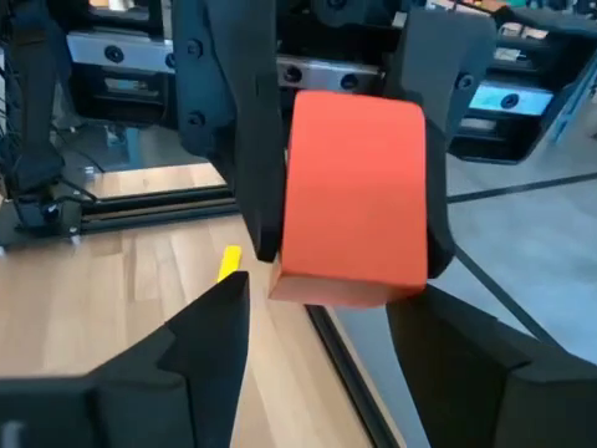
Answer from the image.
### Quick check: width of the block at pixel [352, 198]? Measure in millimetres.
About 32 millimetres across.

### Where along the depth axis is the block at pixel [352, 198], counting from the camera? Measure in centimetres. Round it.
Estimated at 9 centimetres.

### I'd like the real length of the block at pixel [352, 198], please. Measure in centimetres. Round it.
Around 5 centimetres long.

